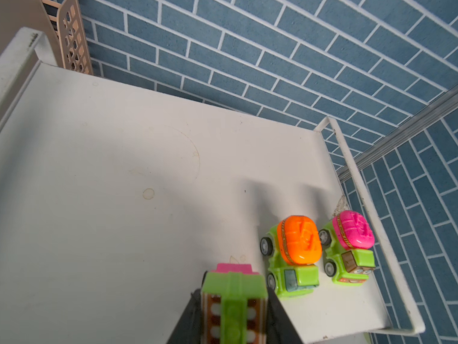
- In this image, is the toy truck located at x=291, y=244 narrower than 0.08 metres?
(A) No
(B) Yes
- (B)
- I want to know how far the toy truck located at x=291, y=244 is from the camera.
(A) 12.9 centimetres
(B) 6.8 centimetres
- (A)
